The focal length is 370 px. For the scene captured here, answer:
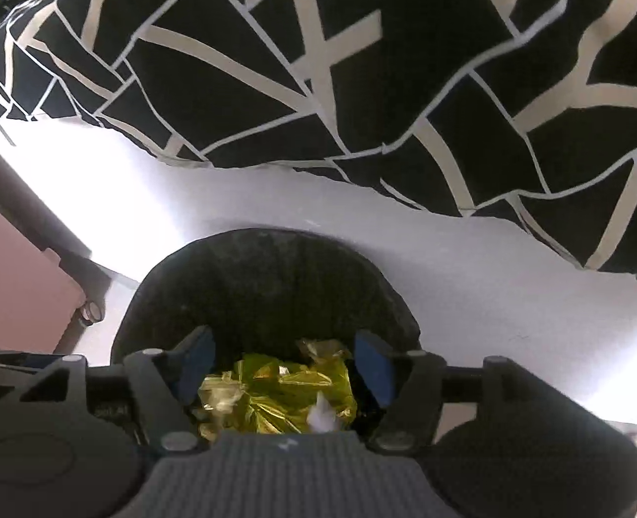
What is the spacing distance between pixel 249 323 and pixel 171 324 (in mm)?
89

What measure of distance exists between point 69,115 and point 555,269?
407mm

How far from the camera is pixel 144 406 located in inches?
2.58

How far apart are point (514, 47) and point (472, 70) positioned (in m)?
0.021

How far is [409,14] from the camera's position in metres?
0.107

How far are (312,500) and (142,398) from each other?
0.044 m

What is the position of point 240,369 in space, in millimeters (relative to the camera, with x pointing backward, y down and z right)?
(-406, 127, -87)

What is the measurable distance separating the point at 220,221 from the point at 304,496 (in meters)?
0.355

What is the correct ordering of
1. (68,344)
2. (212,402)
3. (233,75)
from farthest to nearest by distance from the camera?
(68,344), (212,402), (233,75)

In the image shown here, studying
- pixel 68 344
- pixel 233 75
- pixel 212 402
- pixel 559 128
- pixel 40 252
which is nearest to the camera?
pixel 559 128

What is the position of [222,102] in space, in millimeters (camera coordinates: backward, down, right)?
(-174, -81, -49)

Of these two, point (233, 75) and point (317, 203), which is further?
point (317, 203)

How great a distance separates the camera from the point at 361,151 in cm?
17.3

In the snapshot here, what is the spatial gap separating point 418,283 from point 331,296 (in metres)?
0.088

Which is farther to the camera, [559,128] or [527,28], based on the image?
[559,128]

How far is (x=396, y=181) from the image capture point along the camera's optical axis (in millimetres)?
185

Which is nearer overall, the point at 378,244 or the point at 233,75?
the point at 233,75

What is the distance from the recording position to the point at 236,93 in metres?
0.166

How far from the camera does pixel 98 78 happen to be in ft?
0.601

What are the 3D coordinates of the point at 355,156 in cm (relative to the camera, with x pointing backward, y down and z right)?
(-17.9, -5.0, 1.9)

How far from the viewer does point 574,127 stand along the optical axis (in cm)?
11.2

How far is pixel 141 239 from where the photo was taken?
0.522m

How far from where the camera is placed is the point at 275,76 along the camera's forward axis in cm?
15.1
